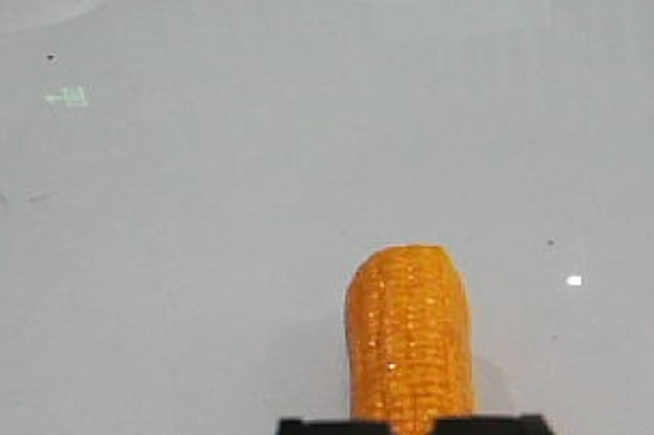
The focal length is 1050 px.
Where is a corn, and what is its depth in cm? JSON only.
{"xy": [410, 337], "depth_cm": 33.5}
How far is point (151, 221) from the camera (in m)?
0.520
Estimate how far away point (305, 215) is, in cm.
50.3
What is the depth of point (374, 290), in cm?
35.9
